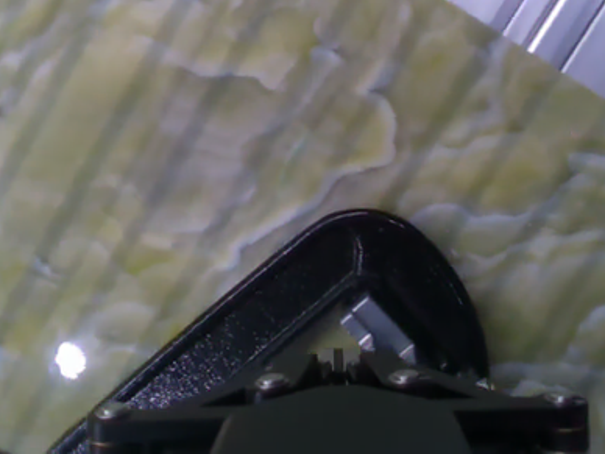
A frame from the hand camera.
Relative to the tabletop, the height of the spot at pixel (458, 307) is 0.7 in.
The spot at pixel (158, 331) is 0.0 in above the tabletop.
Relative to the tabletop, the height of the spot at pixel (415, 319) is 0.7 in.
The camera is 15.6 in above the tabletop.
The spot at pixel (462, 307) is 0.7 in above the tabletop.
